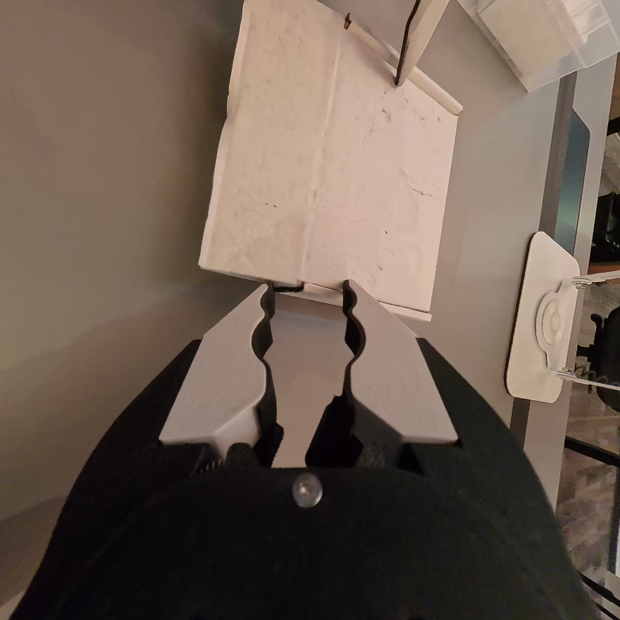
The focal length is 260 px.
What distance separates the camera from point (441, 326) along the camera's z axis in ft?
0.896

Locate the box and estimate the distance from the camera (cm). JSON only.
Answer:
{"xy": [328, 174], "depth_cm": 14.5}

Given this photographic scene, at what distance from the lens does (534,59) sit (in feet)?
0.957

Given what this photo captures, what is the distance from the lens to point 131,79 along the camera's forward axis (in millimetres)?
143

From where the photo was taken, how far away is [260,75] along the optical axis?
0.128m

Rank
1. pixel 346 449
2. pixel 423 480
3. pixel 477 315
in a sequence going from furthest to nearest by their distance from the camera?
pixel 477 315 > pixel 346 449 > pixel 423 480

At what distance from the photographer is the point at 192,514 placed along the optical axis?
0.151 ft

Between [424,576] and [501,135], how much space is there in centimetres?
41.7

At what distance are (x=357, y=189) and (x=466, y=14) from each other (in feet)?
0.954

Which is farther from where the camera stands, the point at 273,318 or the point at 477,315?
the point at 477,315

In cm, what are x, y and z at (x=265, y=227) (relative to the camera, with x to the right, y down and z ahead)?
(-2.2, -4.2, 13.2)

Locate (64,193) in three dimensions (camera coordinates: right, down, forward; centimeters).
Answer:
(-12.5, -5.9, 13.2)

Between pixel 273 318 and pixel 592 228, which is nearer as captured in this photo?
pixel 273 318

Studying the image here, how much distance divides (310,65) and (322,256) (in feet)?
0.327

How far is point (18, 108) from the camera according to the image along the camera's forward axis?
123 millimetres

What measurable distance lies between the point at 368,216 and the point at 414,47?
0.094 metres

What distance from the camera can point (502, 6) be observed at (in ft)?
0.837

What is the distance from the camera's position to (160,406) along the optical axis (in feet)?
0.225
